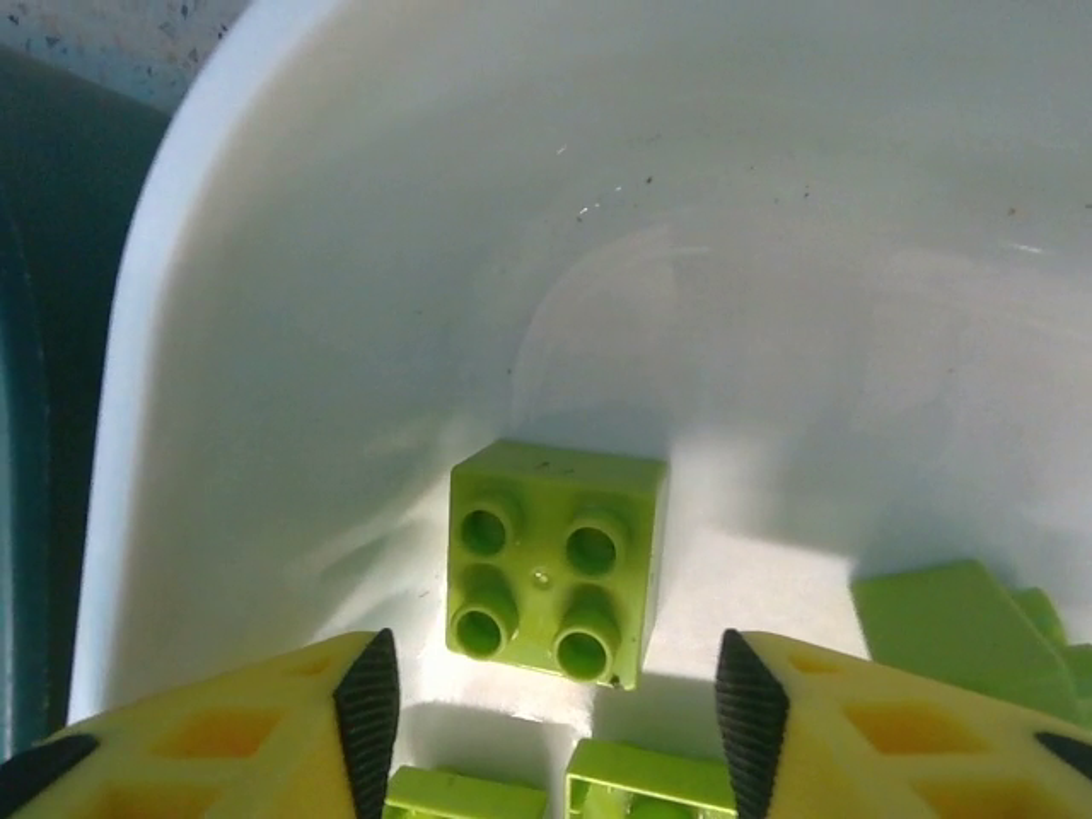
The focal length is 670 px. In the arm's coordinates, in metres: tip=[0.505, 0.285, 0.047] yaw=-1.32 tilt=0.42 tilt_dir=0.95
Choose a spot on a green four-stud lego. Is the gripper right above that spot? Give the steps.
Green four-stud lego: pixel (557, 560)
Spot straight below the gripper: (568, 646)
Offset right in the picture ~ -0.002 m
Offset up in the picture ~ 0.013 m
Picture right, in the arm's axes = (cos(yaw), sin(yaw)) = (cos(-1.32), sin(-1.32)) = (0.248, -0.969)
Picture up, in the arm's axes = (-sin(yaw), cos(yaw)) = (0.969, 0.248)
Move = offset right * picture right + offset up * picture up = -0.002 * (0.248, -0.969) + 0.013 * (0.969, 0.248) = (0.012, 0.005) m
Goal = tip + move = (0.505, 0.285) + (0.012, 0.005) = (0.517, 0.290) m
Length of the move = sqrt(0.012**2 + 0.005**2) = 0.013 m
Lined up (within 0.02 m)? 0.013 < 0.02, so yes
